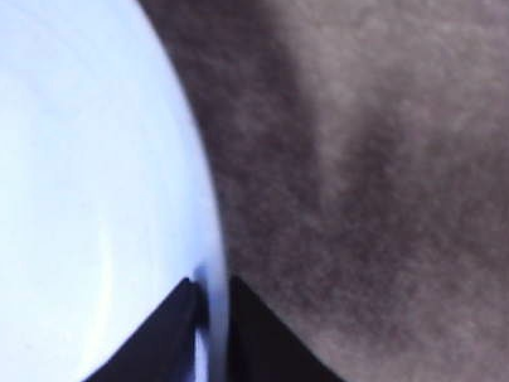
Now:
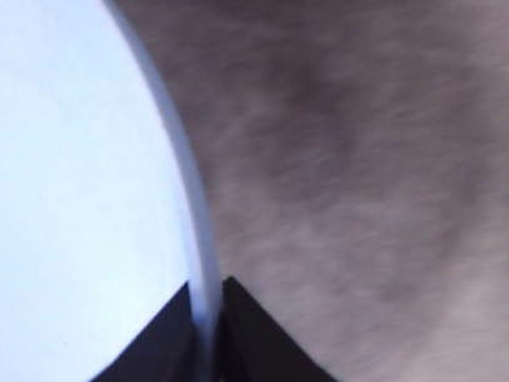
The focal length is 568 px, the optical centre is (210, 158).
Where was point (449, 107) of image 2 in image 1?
[412, 191]
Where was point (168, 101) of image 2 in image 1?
moved
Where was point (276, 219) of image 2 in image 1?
hidden
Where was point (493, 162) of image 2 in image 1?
[474, 279]
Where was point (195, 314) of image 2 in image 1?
on the gripper
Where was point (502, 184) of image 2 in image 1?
[485, 313]
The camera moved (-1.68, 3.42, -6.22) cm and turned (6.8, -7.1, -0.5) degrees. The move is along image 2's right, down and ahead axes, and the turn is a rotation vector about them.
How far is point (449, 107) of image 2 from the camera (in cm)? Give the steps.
Match in image 1: (412, 191)
Lens distortion: small
Without the rotation = (412, 191) rotated by (-6.8, 7.1, 0.5) degrees = (499, 265)
Shift in y = 265 - 107 = 158 px
Pixels from centre = 265 - 158 = 107 px
Depth = (focal length * move down - pixels from centre * move ahead) / shift = (568 * 3.42 - 107 * (-6.22)) / 158 = (1942.56 - (-665.54)) / 158 = 2608.1 / 158 = 16.5 cm
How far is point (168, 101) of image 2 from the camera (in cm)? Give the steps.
Match in image 1: it moved, so can't triangulate
Depth by eye ~ 9.8 cm
